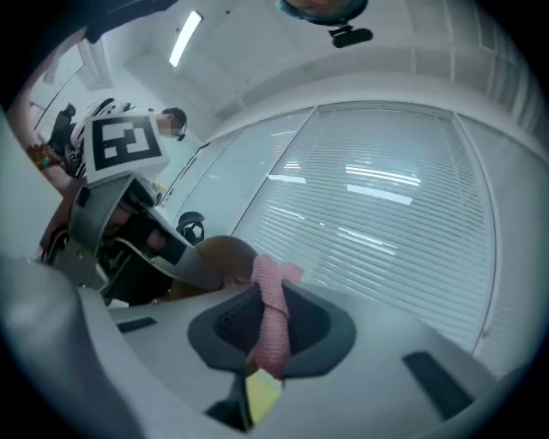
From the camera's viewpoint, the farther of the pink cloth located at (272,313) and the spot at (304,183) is the spot at (304,183).
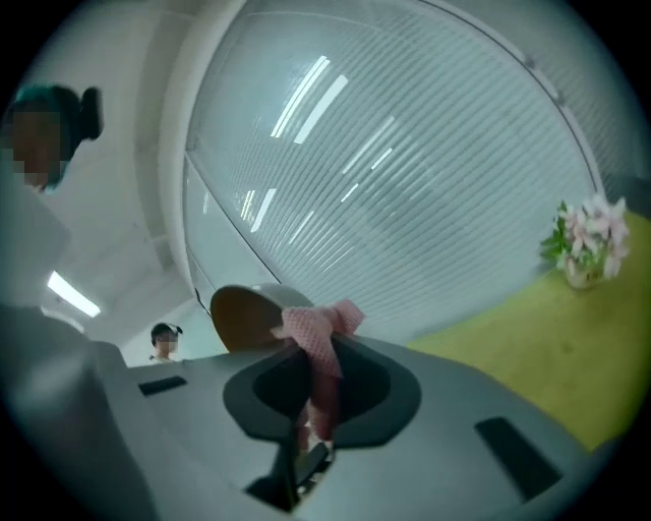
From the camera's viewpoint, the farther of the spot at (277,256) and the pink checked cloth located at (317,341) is the spot at (277,256).
